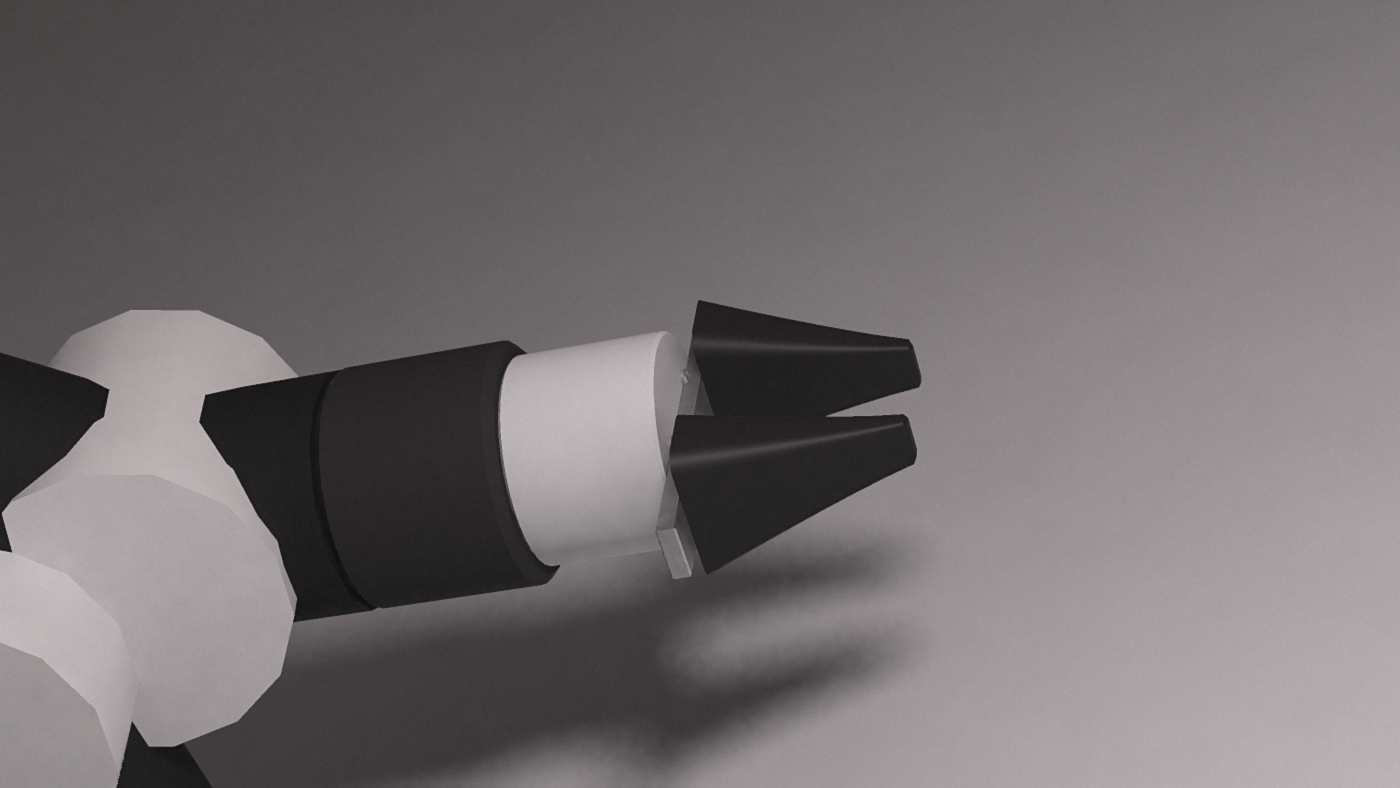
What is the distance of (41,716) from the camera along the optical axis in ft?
2.40

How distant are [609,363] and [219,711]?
0.16 metres

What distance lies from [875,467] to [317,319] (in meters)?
0.62

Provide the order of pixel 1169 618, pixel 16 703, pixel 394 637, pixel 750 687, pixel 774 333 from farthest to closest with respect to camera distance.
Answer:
pixel 394 637 > pixel 750 687 > pixel 1169 618 > pixel 774 333 > pixel 16 703

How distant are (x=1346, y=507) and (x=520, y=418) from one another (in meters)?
0.28

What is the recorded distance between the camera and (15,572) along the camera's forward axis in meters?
0.75

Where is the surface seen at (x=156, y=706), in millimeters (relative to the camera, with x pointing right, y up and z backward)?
(-164, -94, -782)

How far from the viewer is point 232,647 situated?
77.4cm

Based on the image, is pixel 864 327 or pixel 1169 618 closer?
pixel 1169 618

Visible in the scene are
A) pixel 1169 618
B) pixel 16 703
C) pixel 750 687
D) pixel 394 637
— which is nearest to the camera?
pixel 16 703

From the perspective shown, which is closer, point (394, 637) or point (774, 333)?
point (774, 333)

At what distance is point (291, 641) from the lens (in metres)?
1.04

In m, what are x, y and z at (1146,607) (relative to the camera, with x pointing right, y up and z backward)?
(0.143, -0.069, -0.835)

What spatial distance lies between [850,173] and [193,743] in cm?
40.4

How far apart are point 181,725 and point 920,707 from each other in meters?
0.23

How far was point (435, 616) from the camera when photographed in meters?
1.01

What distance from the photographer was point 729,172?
4.118 feet

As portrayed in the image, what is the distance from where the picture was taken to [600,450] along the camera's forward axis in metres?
0.74

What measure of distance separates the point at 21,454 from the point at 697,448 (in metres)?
0.20

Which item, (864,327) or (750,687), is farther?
(864,327)

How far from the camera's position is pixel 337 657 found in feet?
3.34

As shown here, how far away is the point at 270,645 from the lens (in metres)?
0.77

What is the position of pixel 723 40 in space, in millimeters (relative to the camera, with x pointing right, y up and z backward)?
(13, 191, -1405)
